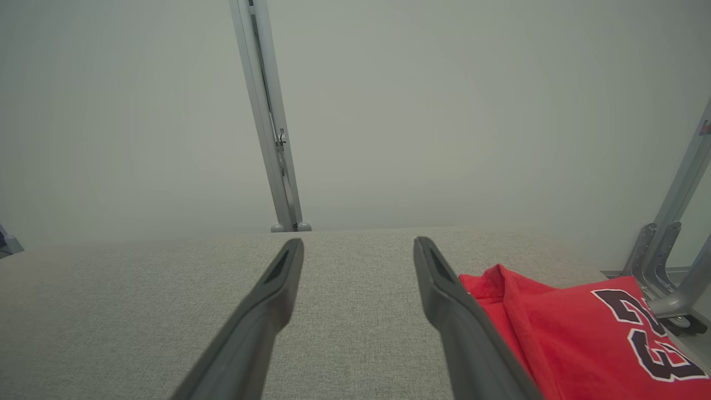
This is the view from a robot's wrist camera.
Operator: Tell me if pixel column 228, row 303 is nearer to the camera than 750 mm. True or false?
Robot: True
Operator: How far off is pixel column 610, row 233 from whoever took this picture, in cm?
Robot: 72.7 cm
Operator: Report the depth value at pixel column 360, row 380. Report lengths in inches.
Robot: 9.1 in
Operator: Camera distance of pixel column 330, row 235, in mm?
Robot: 478 mm
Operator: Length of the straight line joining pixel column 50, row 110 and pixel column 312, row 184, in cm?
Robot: 71.3 cm
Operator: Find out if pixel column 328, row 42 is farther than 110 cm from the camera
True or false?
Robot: False
